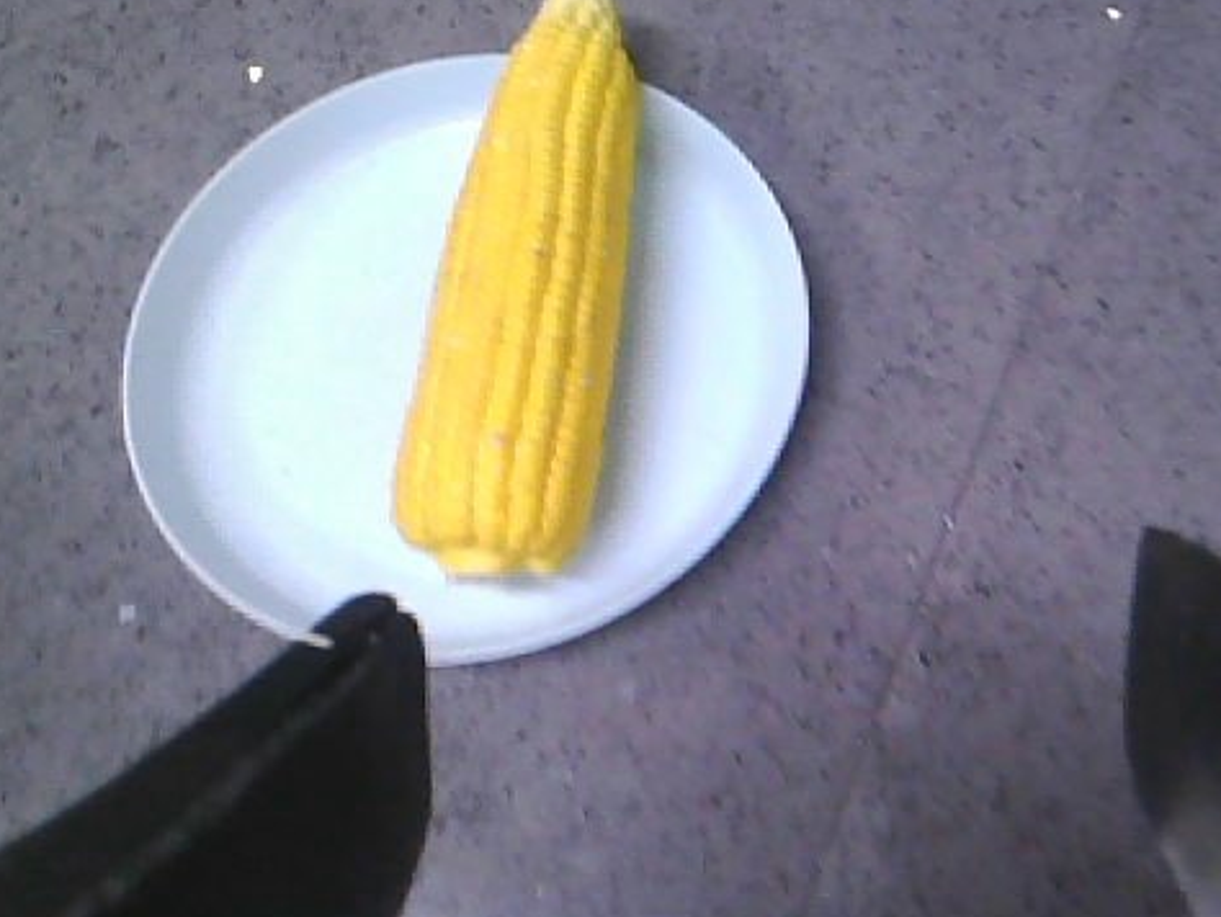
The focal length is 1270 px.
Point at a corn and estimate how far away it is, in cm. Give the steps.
Pixel: (506, 421)
Edge pixels: (447, 251), (622, 282)
Apparent size = √((622 - 447)² + (282 - 251)²) = 178 px
True size ≈ 4.6 cm
Distance = focal length × true size / apparent size = 1270 × 4.6 / 178 = 32.8 cm
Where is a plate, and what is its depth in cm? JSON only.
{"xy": [284, 300], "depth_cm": 37.0}
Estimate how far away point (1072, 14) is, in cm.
41.5
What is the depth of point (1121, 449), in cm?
35.1
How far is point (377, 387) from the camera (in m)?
0.358
